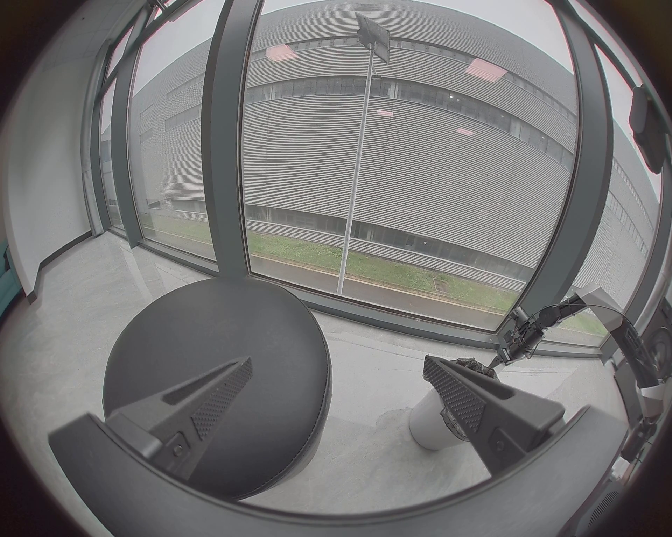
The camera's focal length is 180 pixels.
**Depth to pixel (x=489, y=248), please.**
That's 56.3 cm.

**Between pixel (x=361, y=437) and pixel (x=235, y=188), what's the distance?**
roughly 97.8 cm

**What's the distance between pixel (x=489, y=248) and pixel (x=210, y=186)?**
About 106.9 cm.

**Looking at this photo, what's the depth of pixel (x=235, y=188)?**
About 64.7 cm.

